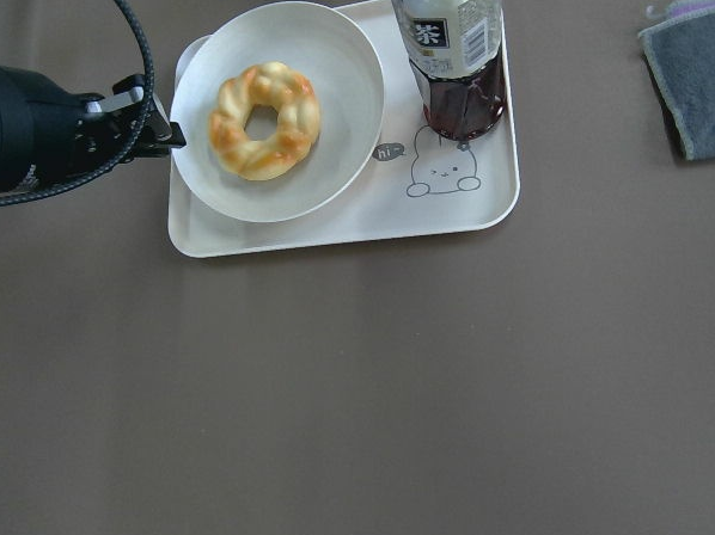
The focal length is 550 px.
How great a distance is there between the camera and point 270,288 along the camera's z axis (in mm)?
475

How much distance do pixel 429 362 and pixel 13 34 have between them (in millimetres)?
594

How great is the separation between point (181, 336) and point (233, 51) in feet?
0.88

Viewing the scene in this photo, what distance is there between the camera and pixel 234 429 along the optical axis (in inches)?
18.00

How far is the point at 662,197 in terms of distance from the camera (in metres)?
0.41

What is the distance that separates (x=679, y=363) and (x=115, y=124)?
1.363 feet

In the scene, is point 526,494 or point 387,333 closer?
point 526,494

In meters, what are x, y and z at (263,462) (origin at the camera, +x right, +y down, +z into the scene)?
(-0.076, 0.157, 0.445)

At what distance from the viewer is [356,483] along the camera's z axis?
423 millimetres

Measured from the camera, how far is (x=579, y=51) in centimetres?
44.6

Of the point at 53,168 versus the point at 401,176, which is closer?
the point at 53,168

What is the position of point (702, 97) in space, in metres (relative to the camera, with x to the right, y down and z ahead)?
(0.254, -0.126, 0.407)

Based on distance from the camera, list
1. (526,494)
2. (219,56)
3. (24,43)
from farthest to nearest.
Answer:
(24,43)
(219,56)
(526,494)

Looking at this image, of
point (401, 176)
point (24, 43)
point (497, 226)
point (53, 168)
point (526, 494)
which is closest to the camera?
point (53, 168)

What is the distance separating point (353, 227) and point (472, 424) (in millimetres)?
183

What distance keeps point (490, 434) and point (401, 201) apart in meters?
0.20

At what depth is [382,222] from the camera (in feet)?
1.51

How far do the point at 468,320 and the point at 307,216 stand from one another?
163mm

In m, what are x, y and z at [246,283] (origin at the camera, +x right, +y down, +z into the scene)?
(-0.097, 0.014, 0.482)

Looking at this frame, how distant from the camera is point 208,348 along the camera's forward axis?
47.9 centimetres

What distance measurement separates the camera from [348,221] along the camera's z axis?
1.535 ft

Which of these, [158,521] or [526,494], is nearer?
[526,494]

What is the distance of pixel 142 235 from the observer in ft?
1.71
